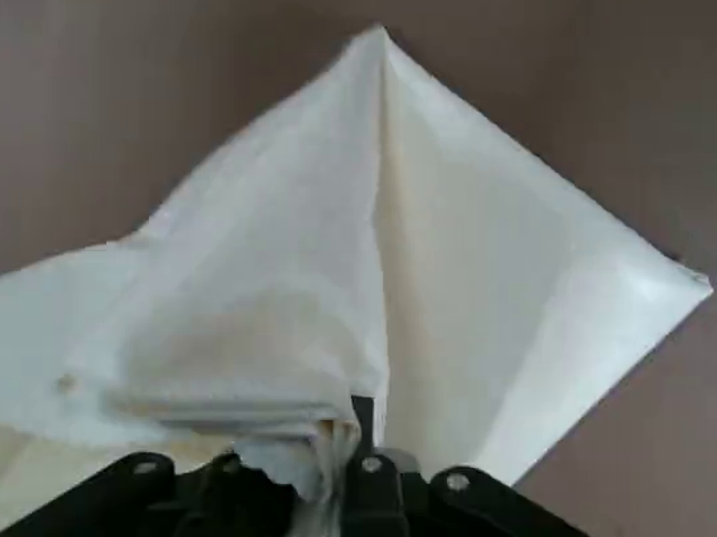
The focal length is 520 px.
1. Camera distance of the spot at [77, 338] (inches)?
7 in.
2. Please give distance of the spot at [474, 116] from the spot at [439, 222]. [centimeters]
4 cm.
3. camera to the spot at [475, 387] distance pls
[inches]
8 in.
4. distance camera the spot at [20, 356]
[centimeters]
19 cm.
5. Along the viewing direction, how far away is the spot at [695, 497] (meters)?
0.24 m.
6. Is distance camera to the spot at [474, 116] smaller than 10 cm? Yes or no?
No.
